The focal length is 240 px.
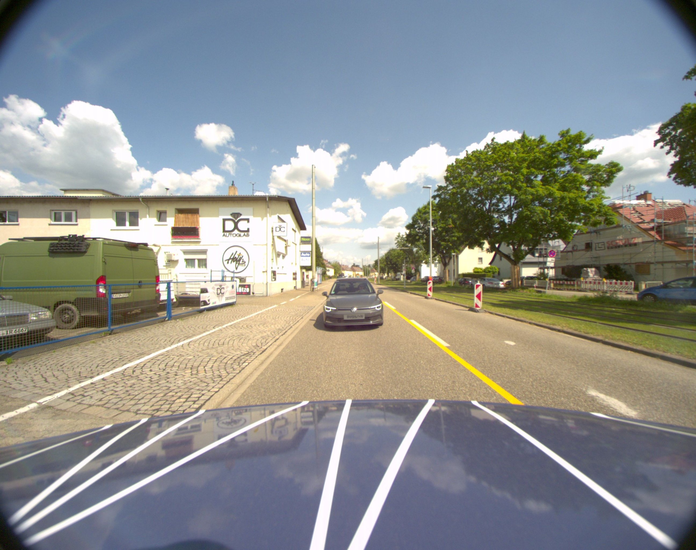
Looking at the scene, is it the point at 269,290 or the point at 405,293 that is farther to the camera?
the point at 405,293

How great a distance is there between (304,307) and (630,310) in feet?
51.1

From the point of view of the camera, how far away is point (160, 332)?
698 cm

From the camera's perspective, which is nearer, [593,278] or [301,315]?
[301,315]

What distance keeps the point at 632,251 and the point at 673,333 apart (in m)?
26.1

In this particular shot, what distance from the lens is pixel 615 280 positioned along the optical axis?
25.3m

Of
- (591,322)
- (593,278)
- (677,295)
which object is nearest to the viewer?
(591,322)

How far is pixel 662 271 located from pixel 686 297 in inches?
712

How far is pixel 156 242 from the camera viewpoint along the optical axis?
58.7 feet

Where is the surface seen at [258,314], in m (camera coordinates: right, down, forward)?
(-3.91, 1.57, 10.55)

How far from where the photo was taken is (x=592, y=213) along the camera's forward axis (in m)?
17.6

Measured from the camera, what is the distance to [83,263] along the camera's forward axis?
661 cm

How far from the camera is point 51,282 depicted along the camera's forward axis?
662 centimetres

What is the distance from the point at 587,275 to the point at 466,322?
27.5m

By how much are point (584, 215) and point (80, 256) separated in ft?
104

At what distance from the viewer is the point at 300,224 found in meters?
27.7

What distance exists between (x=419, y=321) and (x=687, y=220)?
32319mm

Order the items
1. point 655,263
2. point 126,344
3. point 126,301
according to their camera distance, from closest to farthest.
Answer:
1. point 126,344
2. point 126,301
3. point 655,263

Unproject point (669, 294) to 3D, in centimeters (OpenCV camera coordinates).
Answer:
(1539, 79, 1174)

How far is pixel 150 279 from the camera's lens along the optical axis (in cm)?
826

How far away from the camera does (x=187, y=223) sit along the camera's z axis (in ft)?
57.9

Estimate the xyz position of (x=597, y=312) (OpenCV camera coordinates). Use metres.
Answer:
(10.95, 1.54, 10.78)
